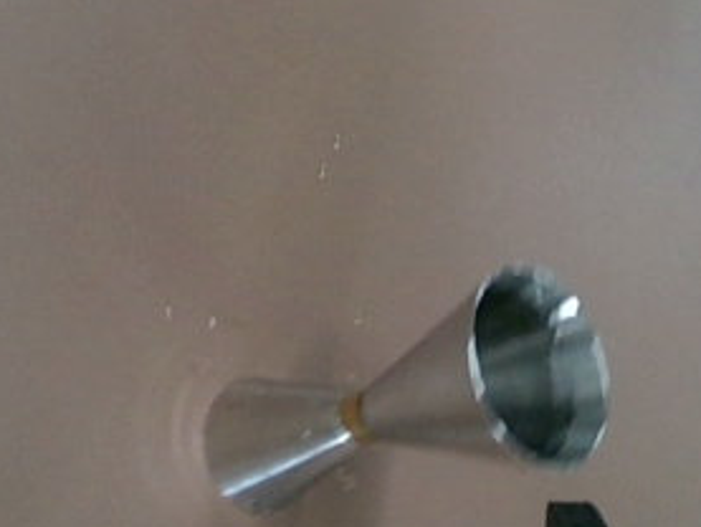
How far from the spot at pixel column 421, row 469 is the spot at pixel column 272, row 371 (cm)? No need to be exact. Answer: ~7 cm.
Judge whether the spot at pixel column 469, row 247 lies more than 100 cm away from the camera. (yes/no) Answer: No.
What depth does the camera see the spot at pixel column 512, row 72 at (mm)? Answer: ~467 mm.
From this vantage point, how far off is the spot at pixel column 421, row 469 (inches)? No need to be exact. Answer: ~14 in.
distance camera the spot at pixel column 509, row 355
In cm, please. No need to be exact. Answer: ~26 cm.
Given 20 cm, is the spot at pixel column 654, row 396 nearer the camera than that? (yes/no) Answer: No.
